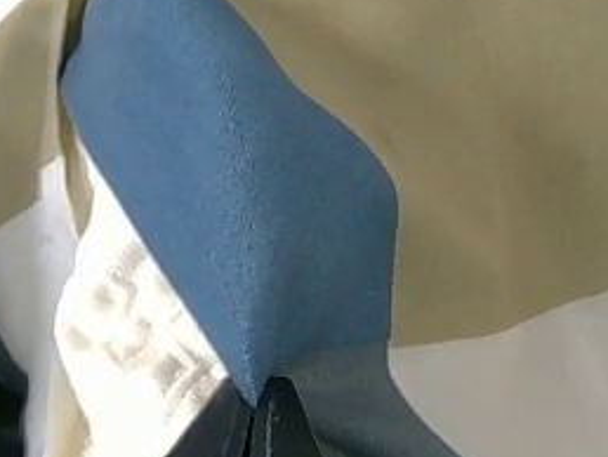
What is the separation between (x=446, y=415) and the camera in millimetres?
253

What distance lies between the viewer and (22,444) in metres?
0.296

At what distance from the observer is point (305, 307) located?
0.155 meters

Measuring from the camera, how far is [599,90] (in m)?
0.228

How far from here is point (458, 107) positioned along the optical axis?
0.789ft

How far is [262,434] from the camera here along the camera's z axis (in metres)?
0.114

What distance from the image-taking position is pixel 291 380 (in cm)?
14.0

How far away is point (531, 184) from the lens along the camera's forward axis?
238 mm

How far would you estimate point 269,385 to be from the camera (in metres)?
0.137
